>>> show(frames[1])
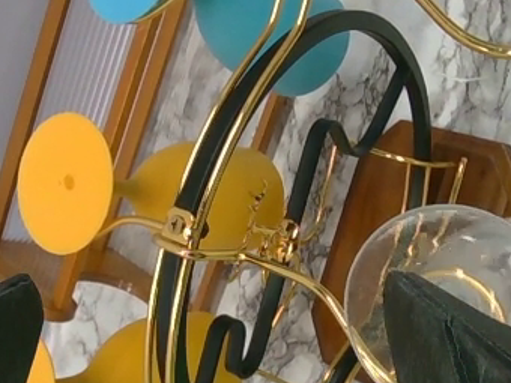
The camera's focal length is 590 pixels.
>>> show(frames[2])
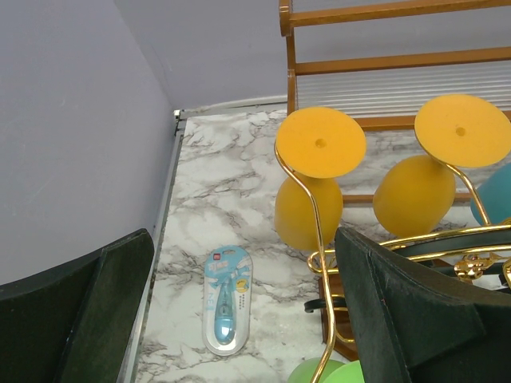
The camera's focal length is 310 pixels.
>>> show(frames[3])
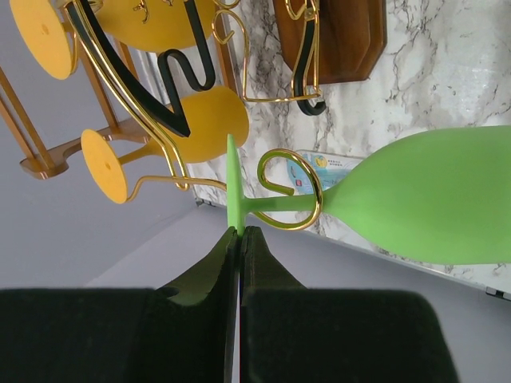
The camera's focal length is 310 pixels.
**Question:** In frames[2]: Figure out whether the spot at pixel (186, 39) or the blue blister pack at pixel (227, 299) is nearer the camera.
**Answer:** the blue blister pack at pixel (227, 299)

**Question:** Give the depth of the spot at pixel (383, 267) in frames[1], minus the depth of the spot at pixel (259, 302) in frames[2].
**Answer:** -28.1 centimetres

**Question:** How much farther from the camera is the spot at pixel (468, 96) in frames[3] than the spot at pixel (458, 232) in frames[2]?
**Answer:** 11.2 centimetres

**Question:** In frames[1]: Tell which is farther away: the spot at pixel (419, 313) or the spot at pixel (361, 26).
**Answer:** the spot at pixel (361, 26)

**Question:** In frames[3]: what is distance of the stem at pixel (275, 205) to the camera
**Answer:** 15.9 centimetres

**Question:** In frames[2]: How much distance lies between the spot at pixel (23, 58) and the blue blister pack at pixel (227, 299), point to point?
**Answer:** 40.6 centimetres

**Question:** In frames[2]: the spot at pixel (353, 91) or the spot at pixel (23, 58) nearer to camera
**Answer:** the spot at pixel (23, 58)

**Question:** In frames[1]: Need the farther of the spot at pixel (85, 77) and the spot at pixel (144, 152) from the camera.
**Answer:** the spot at pixel (144, 152)

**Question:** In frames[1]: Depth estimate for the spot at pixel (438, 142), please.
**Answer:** 46.3 centimetres

